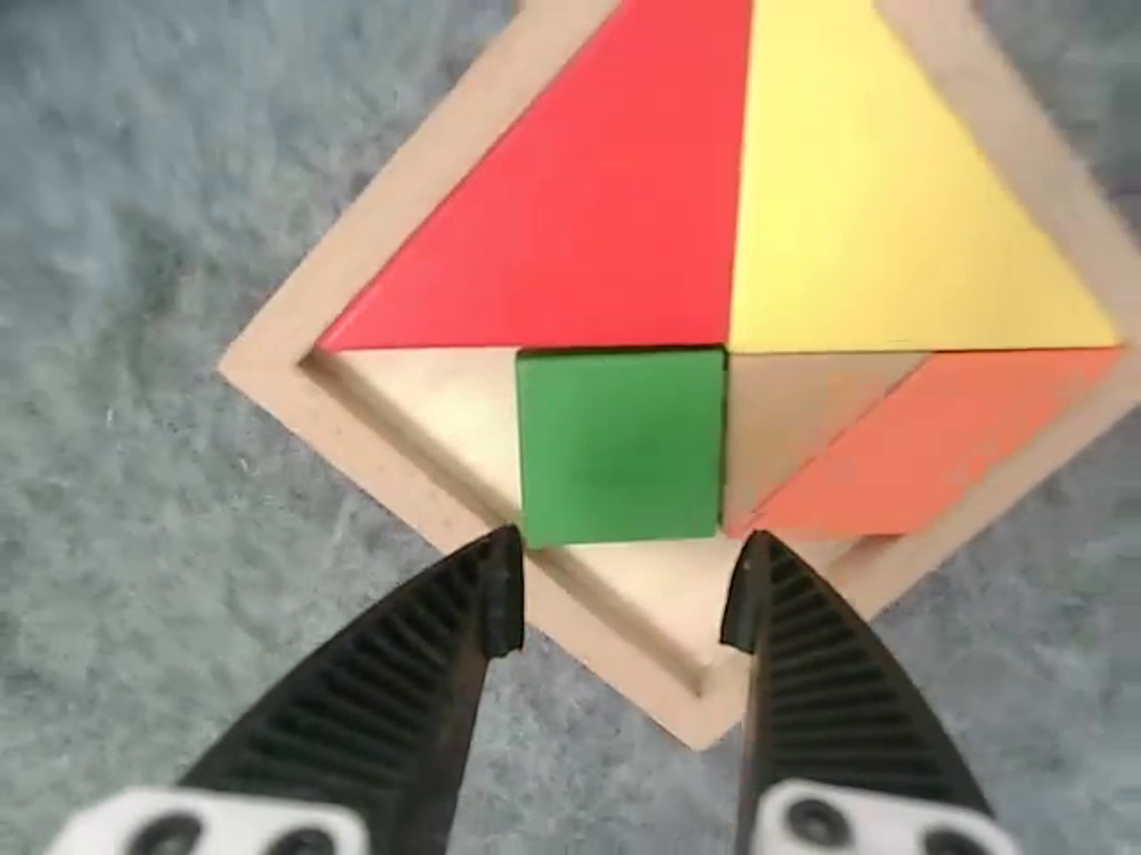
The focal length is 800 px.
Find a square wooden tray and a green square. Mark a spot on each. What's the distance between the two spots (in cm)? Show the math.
Square wooden tray: at (287, 378), depth ~ 13.6 cm
Green square: at (623, 447), depth ~ 14.2 cm
Difference across the image ~ 5.8 cm
Depth difference = 14.2 - 13.6 = 0.6 cm
Total distance = sqrt(difference across the image**2 + depth difference**2) = sqrt(5.8**2 + 0.6**2) = 5.8 cm
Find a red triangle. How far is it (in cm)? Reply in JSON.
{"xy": [589, 198], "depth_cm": 12.7}
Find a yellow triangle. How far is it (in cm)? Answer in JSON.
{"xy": [892, 198], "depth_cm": 12.9}
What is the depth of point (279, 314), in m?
0.132
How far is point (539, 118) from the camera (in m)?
0.122
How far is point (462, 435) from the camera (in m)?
0.146
